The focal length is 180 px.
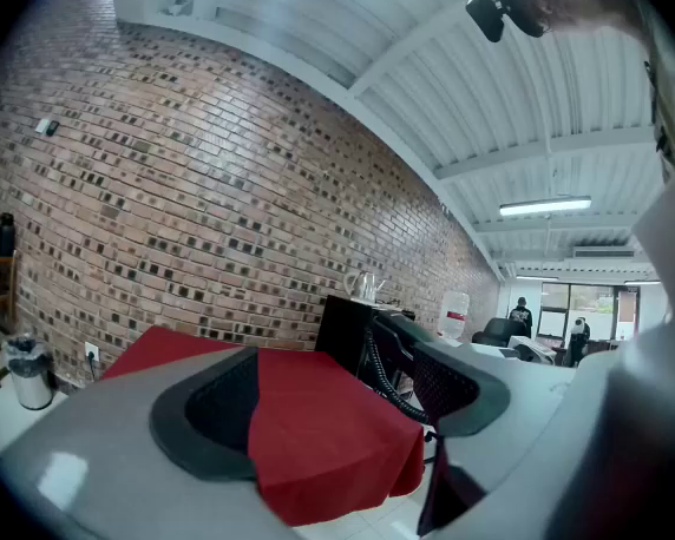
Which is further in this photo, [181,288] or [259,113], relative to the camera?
[259,113]

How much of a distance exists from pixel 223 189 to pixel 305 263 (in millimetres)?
614

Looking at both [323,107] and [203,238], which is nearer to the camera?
[203,238]

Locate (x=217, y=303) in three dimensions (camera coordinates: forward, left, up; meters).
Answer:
(0.799, 0.608, -0.174)

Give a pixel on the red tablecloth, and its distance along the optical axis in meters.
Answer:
(312, 425), 0.356 meters

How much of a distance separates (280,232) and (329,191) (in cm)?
45.2

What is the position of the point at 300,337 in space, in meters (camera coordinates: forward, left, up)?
(1.063, 0.232, -0.426)

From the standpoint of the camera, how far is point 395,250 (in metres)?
1.547

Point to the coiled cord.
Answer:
(382, 379)

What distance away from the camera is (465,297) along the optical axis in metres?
1.512

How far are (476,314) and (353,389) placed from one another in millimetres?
4149

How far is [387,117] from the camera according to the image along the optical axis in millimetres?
1514

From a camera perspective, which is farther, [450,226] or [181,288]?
[450,226]

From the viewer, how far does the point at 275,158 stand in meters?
0.915

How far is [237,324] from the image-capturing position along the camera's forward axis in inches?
33.75

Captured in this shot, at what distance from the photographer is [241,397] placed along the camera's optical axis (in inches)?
3.20

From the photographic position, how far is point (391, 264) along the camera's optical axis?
151.5 centimetres

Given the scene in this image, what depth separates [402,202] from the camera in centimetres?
159.4

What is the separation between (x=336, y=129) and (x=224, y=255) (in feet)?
3.915
